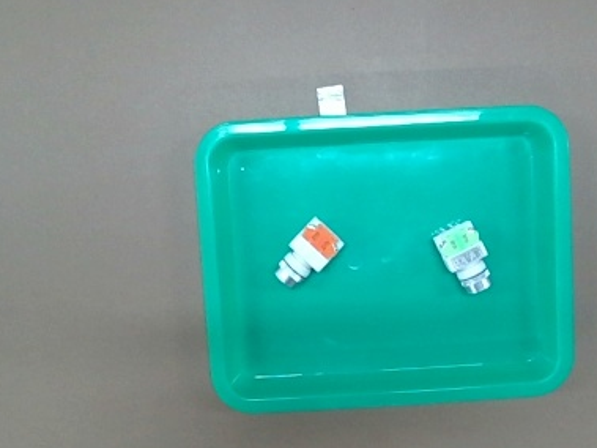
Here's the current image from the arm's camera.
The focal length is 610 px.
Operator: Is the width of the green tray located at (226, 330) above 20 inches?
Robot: nope
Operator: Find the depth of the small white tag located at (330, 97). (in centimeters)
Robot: The camera sees the small white tag located at (330, 97) at a depth of 56.4 centimeters.
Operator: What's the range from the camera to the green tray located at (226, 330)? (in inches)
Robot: In this image, the depth of the green tray located at (226, 330) is roughly 21.9 inches.
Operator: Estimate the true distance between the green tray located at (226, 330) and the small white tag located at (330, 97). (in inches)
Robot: Measured in 3D, the distance from the green tray located at (226, 330) to the small white tag located at (330, 97) is 9.2 inches.
